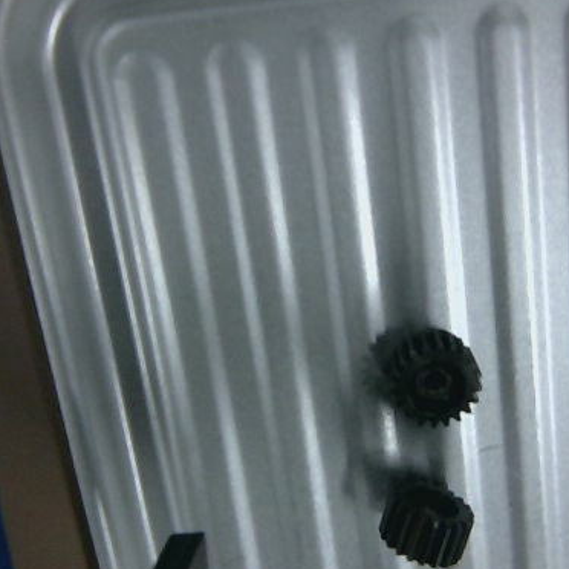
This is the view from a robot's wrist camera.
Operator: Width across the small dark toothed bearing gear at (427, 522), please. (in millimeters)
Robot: I'd estimate 21 millimeters.
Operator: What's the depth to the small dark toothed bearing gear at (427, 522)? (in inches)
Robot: I'd estimate 6.8 inches.
